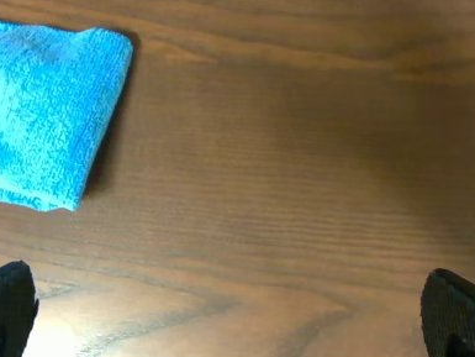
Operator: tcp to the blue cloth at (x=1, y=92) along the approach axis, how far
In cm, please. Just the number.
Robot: 18.7
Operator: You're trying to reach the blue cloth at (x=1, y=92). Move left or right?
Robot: left
